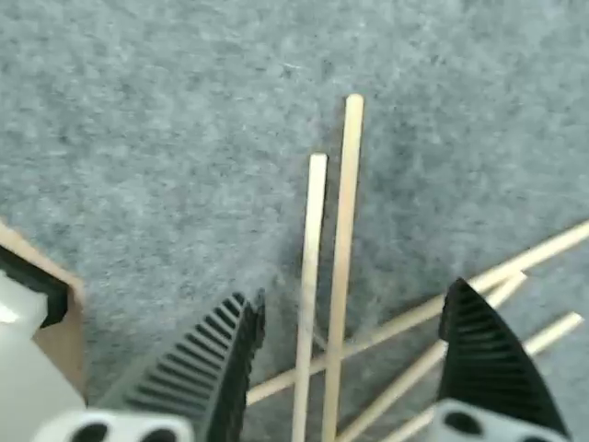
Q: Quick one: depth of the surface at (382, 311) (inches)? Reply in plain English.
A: In this image, the depth of the surface at (382, 311) is roughly 7 in.
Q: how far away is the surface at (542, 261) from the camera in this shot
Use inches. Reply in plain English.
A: Along the camera's viewing axis, the surface at (542, 261) is 7 in out.
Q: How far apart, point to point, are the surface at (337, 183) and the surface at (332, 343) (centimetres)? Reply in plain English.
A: A straight line from the surface at (337, 183) to the surface at (332, 343) would be 7 cm long.
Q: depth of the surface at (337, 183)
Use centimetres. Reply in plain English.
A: The surface at (337, 183) appears at a camera distance of 14 cm.
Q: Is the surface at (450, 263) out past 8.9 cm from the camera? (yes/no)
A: yes
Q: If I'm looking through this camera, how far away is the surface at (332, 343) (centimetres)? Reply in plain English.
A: Relative to the camera, the surface at (332, 343) sits at a depth of 17 cm.
